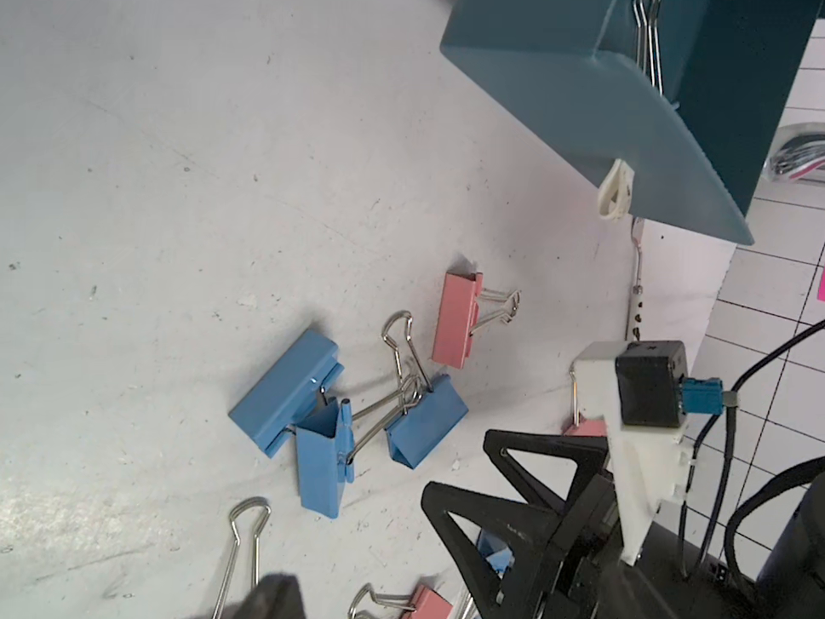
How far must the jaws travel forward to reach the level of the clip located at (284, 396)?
Looks like 0.138 m.
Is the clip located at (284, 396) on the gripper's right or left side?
Looks like left.
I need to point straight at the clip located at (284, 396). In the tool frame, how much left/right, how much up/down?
You'd move 0.065 m left and 0.072 m down.
